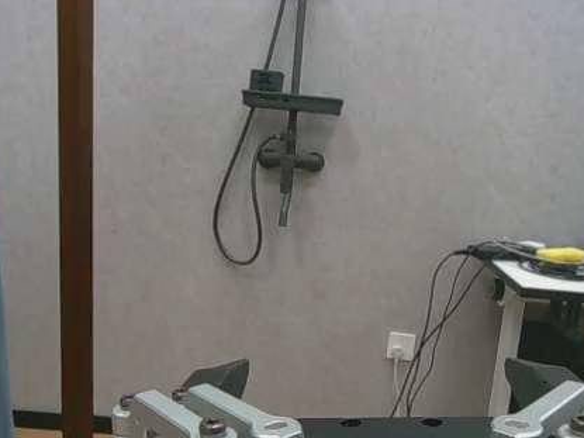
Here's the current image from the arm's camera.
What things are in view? A black shower fixture with a hose and shelf, a brown vertical post, a wall socket, cables, a white table with a yellow item on it, and metal gripper parts.
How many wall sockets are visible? There is one wall socket visible.
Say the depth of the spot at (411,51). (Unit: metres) It's about 1.62 metres away.
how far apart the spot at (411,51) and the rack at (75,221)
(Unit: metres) Roughly 1.09 metres in a straight line.
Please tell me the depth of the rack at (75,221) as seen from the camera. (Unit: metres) That's 0.96 metres.
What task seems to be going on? No clear task; the gripper faces a shower fixture.
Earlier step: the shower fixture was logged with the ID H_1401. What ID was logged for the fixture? H_1401
